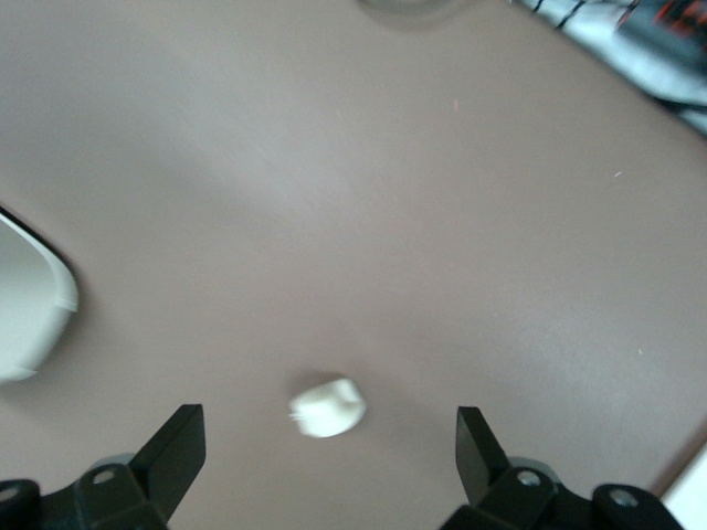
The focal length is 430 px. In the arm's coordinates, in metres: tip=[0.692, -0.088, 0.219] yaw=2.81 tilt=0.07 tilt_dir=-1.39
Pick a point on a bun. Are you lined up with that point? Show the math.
Bun: at (328, 409)
Where the gripper would land: (355, 332)
Error right in the image ≈ -0.026 m
Error up in the image ≈ -0.069 m
Image right, in the arm's axes = (cos(yaw), sin(yaw)) = (cos(2.81), sin(2.81)) = (-0.946, 0.326)
Image up, in the arm's axes = (-sin(yaw), cos(yaw)) = (-0.326, -0.946)
Move = error right × image right + error up × image up = -0.026 × (-0.946, 0.326) + (-0.069) × (-0.326, -0.946) = (0.047, 0.057) m
Goal = tip + move = (0.692, -0.088) + (0.047, 0.057) = (0.739, -0.031) m
Distance to move = √(0.047² + 0.057²) = 0.074 m
Lined up (within 0.02 m)? 0.074 ≥ 0.02, so no
